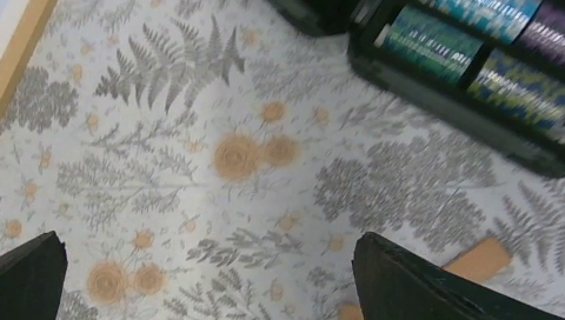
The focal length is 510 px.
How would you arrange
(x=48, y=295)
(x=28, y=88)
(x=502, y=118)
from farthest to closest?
(x=28, y=88) → (x=502, y=118) → (x=48, y=295)

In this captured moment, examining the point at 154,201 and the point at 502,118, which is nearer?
the point at 502,118

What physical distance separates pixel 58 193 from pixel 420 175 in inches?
13.61

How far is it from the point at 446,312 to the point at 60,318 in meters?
0.455

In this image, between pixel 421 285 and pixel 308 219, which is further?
pixel 308 219

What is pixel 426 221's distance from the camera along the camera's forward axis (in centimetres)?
46.2

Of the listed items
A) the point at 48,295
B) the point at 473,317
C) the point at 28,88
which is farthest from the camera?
the point at 28,88

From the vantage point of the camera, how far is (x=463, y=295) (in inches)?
3.91

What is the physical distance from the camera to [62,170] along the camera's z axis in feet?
1.606

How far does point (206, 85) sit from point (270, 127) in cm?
7.7

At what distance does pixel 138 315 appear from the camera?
1.496ft

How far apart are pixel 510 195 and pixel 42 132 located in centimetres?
44.5

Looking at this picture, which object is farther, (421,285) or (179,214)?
(179,214)

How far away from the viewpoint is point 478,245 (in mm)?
448

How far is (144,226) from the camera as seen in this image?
473mm

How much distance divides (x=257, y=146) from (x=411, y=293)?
1.249 ft

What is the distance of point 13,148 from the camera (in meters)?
0.498

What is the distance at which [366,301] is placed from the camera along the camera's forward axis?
142 mm

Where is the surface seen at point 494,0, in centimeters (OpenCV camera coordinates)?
(16.3, -12.4, 42.9)

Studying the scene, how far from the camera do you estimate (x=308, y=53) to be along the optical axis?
50.2cm

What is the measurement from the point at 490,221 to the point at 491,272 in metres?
0.045

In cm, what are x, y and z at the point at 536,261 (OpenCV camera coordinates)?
(20.8, 8.5, 45.1)

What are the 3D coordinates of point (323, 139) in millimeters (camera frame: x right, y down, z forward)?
(35, -19, 483)
